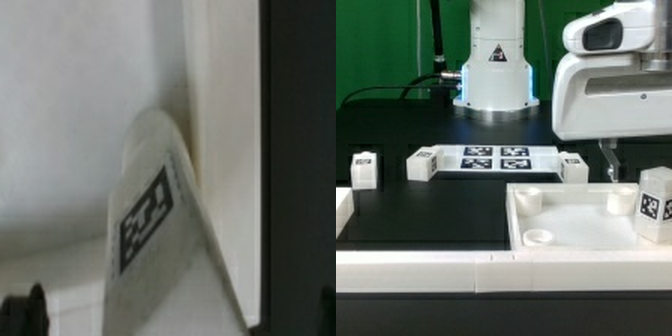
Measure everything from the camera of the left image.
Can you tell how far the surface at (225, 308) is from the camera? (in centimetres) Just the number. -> 7.7
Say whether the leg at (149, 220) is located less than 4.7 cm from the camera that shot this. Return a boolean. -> false
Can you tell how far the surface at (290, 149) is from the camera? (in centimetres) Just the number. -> 17.6
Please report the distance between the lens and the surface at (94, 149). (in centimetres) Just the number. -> 16.2
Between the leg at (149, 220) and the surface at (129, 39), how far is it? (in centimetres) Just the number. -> 6.9
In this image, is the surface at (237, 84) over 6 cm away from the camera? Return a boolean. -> true
